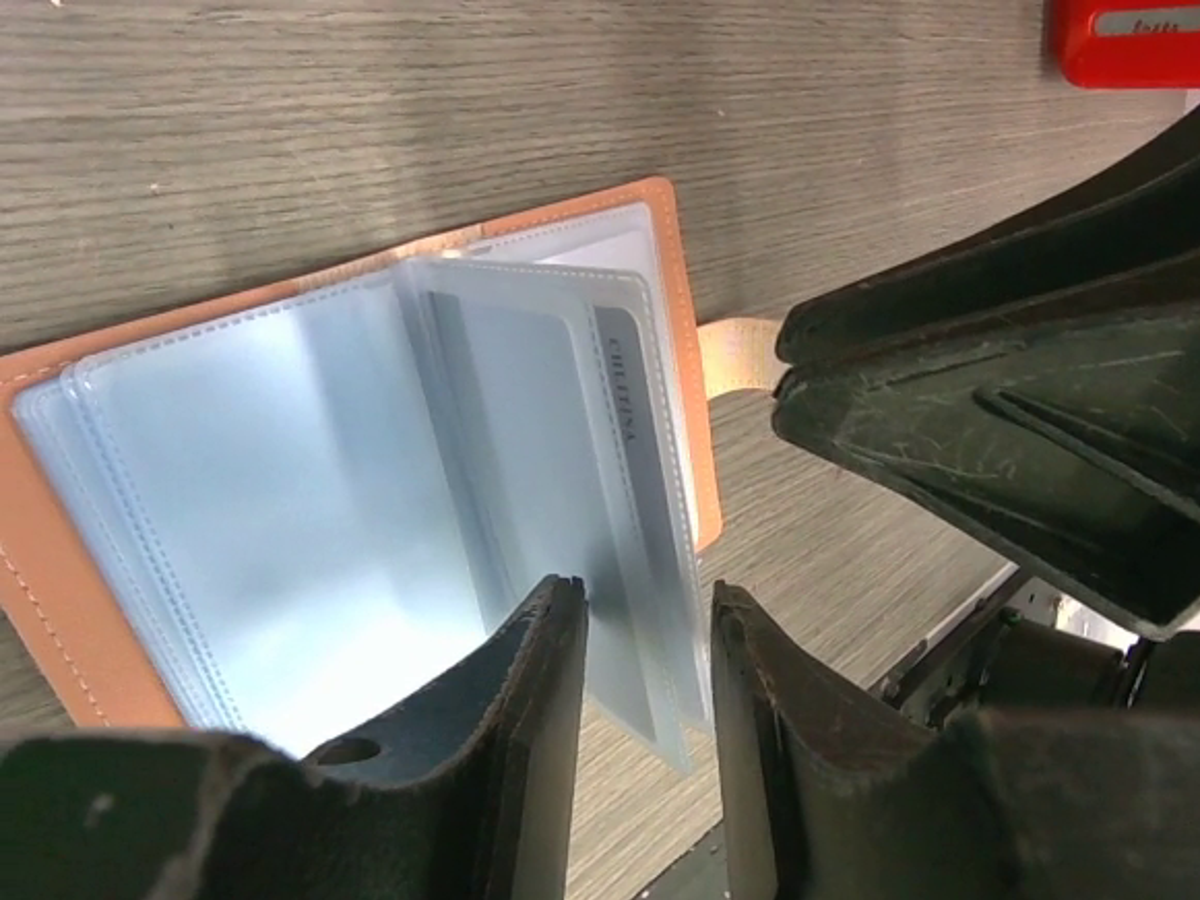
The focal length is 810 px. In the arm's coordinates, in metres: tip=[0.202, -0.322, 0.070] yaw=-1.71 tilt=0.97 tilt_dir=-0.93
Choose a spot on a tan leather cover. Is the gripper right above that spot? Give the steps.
Tan leather cover: at (56, 599)
Spot straight below the gripper: (644, 599)
Error right in the picture ≈ -0.079 m
Error up in the picture ≈ 0.009 m
Picture right, in the arm's axes = (cos(yaw), sin(yaw)) = (cos(-1.71), sin(-1.71)) = (-0.139, -0.990)
Picture up, in the arm's axes = (-sin(yaw), cos(yaw)) = (0.990, -0.139)
Move = error right × picture right + error up × picture up = -0.079 × (-0.139, -0.990) + 0.009 × (0.990, -0.139) = (0.020, 0.077) m
Goal = tip + move = (0.202, -0.322) + (0.020, 0.077) = (0.222, -0.245) m
Distance to move = √(0.020² + 0.077²) = 0.080 m
Lined up (within 0.02 m)? 0.080 ≥ 0.02, so no
